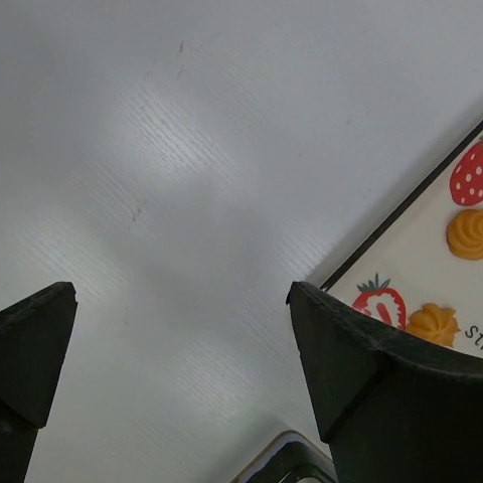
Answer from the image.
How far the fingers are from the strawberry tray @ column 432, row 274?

about 257mm

